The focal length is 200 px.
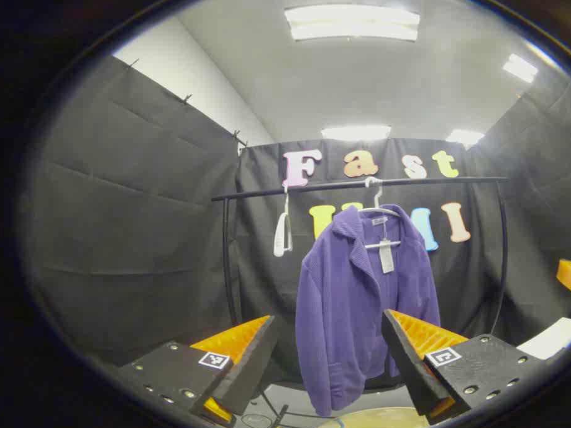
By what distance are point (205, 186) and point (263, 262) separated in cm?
65.2

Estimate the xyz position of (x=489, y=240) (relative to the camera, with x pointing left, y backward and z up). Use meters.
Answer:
(-1.168, -0.681, -0.176)

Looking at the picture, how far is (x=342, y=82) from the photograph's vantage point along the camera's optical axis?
180.1cm

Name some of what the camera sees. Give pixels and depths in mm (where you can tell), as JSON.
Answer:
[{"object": "purple jacket", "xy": [353, 300], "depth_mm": 362}, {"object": "empty white hanger", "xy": [282, 231]}, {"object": "black clothes rail", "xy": [359, 184], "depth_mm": 500}]

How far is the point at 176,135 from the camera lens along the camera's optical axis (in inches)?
39.69

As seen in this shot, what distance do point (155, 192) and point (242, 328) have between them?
99.1 centimetres

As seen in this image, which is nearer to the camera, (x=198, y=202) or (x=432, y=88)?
(x=198, y=202)

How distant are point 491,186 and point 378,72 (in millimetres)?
1786

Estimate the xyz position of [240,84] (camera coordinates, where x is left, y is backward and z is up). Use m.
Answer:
(0.682, -2.025, 1.883)

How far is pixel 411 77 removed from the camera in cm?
136.6

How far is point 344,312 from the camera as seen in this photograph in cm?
34.2

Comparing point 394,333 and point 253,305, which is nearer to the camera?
point 394,333

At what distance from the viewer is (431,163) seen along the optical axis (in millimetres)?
1007

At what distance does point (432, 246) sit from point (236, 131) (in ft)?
5.960

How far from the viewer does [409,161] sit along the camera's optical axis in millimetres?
1057

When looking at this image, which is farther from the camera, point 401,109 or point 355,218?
point 401,109

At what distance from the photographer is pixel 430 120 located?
6.383ft

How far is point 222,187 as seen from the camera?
1342mm
